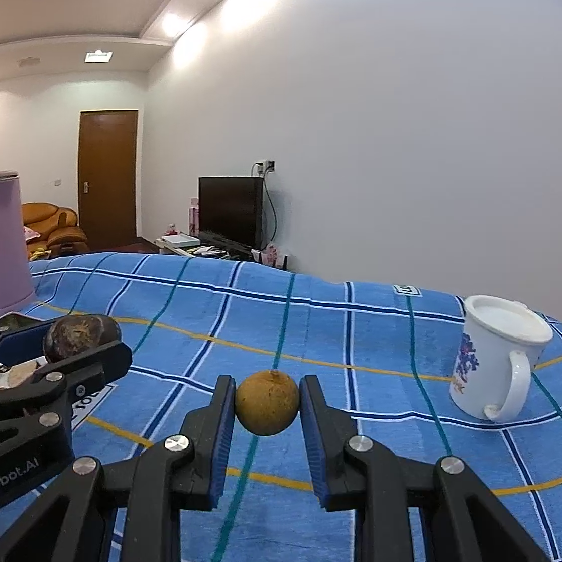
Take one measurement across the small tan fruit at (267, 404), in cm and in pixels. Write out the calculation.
True span ≈ 2.5 cm
Opposite edges: (267, 369), (267, 436)
Span in pixels = 436 - 369 = 67 px
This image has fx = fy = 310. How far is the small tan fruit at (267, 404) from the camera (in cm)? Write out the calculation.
Distance = focal length · true span / span in pixels = 310 · 2.5 / 67 = 11.6 cm
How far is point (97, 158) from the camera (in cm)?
349.6
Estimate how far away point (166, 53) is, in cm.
278.3
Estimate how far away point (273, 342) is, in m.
0.344
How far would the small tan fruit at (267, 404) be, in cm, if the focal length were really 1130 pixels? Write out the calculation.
Distance = focal length · true span / span in pixels = 1130 · 2.5 / 67 = 42.2 cm
